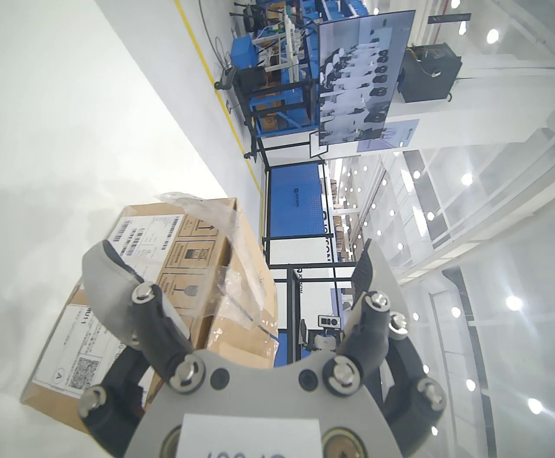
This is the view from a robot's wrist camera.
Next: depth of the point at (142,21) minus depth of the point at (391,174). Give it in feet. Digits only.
-12.9

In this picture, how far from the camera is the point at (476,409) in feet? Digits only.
10.0

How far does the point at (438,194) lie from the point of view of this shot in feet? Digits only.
13.8

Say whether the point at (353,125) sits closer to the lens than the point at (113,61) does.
Nope.

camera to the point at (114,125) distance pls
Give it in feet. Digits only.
0.9

